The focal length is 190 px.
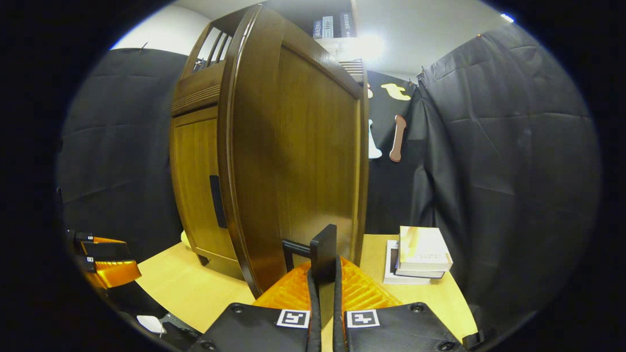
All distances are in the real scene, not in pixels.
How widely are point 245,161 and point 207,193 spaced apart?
407 mm

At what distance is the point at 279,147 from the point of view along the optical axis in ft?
0.45

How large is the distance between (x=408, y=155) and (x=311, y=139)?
45.71 inches

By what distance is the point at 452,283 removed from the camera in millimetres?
373

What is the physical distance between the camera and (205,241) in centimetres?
48.2

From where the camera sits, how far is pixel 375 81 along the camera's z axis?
1.21 metres

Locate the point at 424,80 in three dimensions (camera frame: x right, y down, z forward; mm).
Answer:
(923, -949, 1140)

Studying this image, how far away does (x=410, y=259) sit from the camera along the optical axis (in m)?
0.44

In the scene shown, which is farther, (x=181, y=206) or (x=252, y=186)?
(x=181, y=206)

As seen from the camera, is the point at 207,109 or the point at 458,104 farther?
the point at 458,104

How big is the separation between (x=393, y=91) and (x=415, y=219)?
112.3cm

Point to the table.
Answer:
[189, 292]

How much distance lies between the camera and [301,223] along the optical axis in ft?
0.56

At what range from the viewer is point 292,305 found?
0.07 meters

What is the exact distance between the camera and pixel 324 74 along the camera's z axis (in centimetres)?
18.7

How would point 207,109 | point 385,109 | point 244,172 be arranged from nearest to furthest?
point 244,172, point 207,109, point 385,109

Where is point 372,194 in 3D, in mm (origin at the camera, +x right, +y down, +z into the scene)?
(345, 119, 1012)

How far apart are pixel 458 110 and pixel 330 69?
1030 mm
